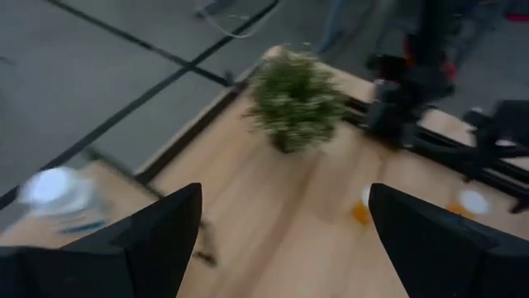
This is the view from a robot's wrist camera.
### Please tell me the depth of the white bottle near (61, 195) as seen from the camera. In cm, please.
The camera is 25 centimeters from the white bottle near (61, 195).

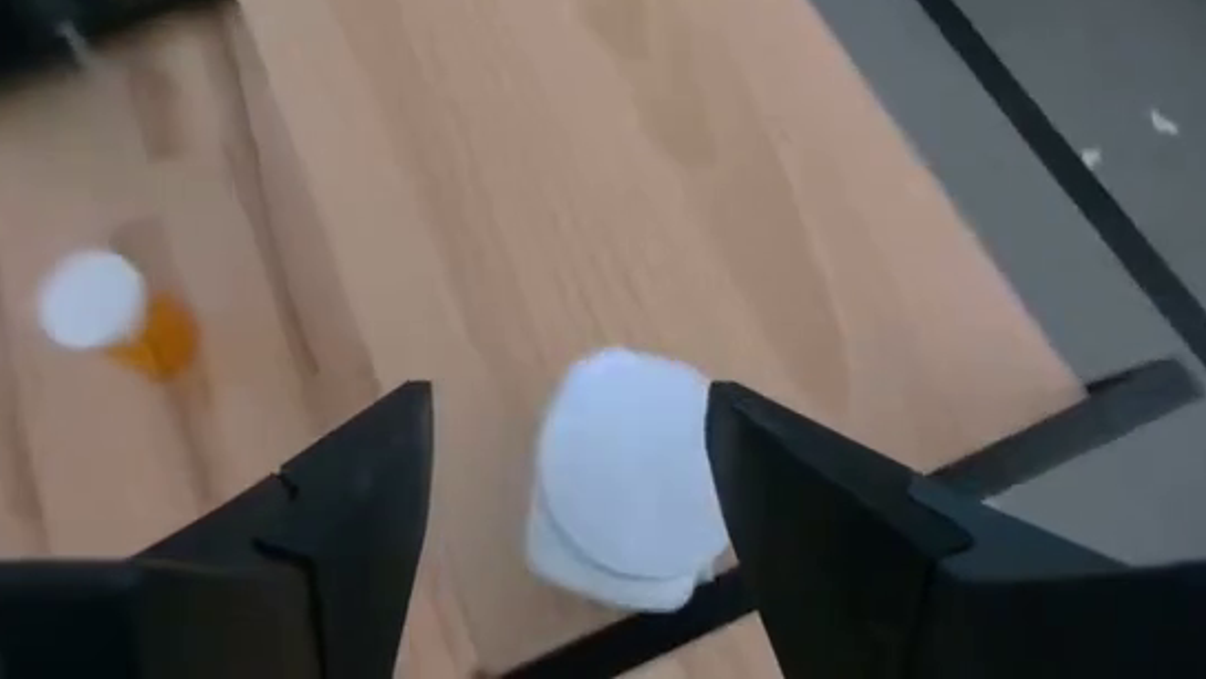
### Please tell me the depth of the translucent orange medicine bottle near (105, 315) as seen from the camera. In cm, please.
The camera is 31 centimeters from the translucent orange medicine bottle near (105, 315).

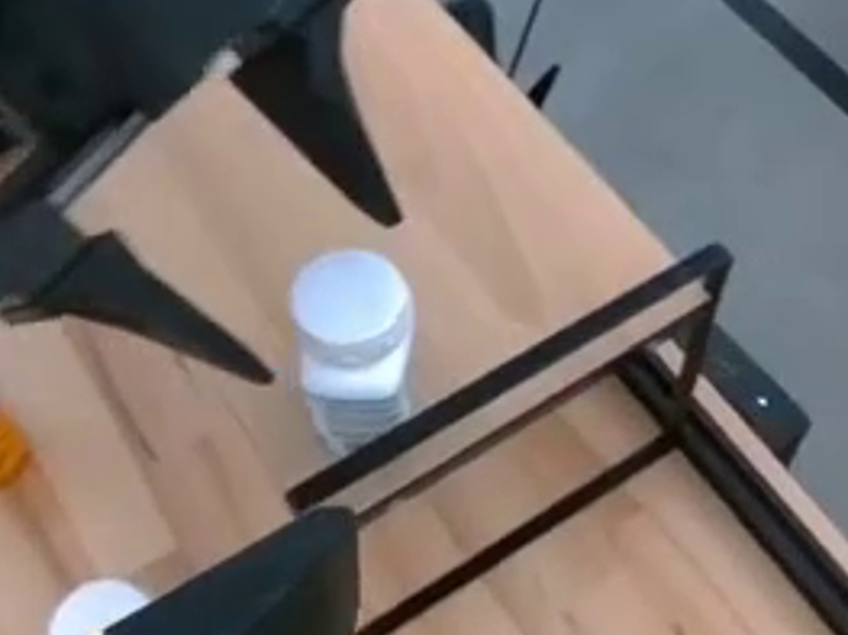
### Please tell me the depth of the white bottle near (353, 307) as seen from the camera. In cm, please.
The camera is 35 centimeters from the white bottle near (353, 307).

